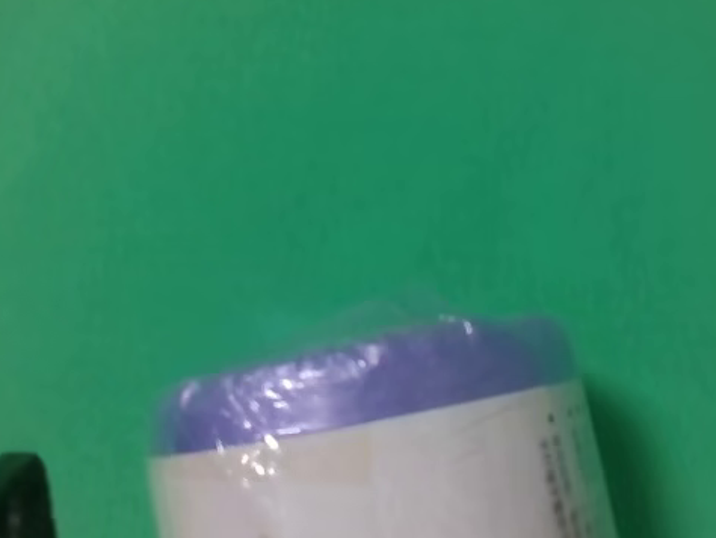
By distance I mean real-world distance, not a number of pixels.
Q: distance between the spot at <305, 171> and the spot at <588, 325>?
The spot at <588, 325> lies at a distance from the spot at <305, 171> of about 6.1 centimetres.
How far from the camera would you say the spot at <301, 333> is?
The spot at <301, 333> has a depth from the camera of 17.5 centimetres.
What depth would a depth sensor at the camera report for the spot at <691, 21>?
The spot at <691, 21> has a depth from the camera of 18.0 centimetres.
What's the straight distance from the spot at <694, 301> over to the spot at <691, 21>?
From the spot at <694, 301> to the spot at <691, 21> it is 5.5 centimetres.
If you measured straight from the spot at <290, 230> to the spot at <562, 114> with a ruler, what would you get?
The distance separating the spot at <290, 230> and the spot at <562, 114> is roughly 5.7 centimetres.
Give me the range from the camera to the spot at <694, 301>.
Measured from the camera, the spot at <694, 301> is 17.3 centimetres away.
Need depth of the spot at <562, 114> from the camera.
The spot at <562, 114> sits 17.9 centimetres from the camera.
